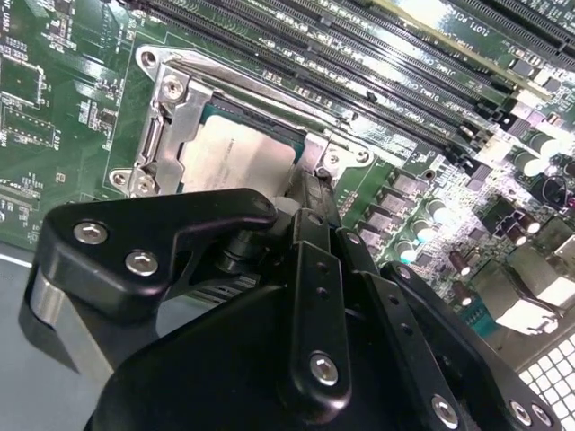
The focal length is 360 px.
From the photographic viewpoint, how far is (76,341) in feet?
0.22

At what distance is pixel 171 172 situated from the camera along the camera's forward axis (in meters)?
0.15

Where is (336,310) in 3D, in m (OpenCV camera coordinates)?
(0.011, 0.022, 0.079)

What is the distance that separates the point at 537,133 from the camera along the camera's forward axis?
0.489 ft

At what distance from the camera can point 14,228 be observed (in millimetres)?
179

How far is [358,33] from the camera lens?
5.08 inches

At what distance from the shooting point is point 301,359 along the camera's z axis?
0.06m

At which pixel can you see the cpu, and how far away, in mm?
(235, 162), 149 mm

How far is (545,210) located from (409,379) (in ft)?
0.47

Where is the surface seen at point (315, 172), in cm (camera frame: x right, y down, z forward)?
(1.3, -1.8, 15.8)

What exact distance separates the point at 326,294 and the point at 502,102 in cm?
10.4

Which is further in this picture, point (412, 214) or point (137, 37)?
point (412, 214)

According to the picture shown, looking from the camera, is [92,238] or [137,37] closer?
[92,238]

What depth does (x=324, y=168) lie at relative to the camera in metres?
0.16

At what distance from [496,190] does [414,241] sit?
0.144 ft

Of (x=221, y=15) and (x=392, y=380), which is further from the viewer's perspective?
(x=221, y=15)

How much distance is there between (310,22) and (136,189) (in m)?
0.10

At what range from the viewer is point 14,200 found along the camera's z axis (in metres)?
0.17
